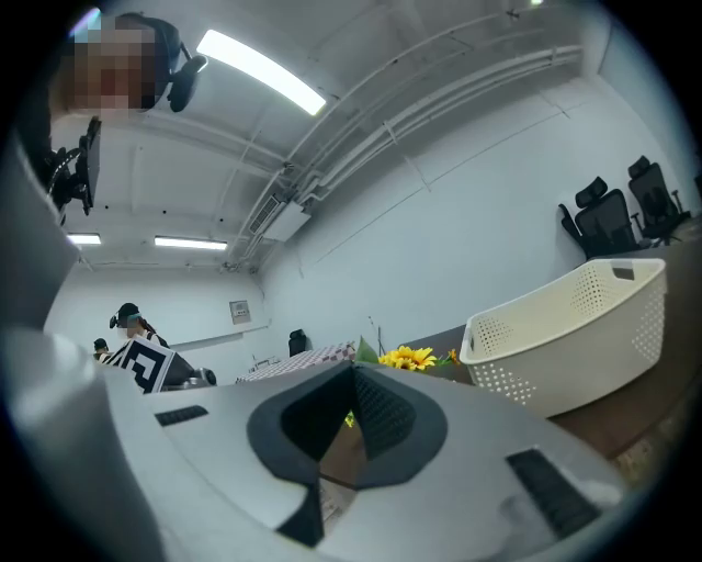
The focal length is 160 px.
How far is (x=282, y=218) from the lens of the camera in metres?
2.473

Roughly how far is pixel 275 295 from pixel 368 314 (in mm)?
2465

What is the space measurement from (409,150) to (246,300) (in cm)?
452.8

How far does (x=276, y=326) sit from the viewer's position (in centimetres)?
374.5

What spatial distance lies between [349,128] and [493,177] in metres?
1.872

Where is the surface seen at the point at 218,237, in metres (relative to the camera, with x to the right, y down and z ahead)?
(-2.627, -0.795, 2.669)

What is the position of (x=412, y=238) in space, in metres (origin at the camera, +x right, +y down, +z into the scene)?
(0.739, -0.487, 1.941)

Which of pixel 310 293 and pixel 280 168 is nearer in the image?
pixel 280 168

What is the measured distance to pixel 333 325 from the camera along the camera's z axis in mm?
2701

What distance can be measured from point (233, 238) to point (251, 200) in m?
0.961

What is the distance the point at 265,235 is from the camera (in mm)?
2694

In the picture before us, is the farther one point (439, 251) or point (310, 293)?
point (310, 293)

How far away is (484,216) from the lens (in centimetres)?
145.6

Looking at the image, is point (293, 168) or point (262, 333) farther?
point (262, 333)

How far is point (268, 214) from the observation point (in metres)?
2.312

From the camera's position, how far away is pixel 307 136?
147.0 cm

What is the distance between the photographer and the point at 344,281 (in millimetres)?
2550

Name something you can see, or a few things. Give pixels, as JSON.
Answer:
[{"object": "flowers", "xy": [412, 358]}, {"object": "basket", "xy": [572, 330]}]
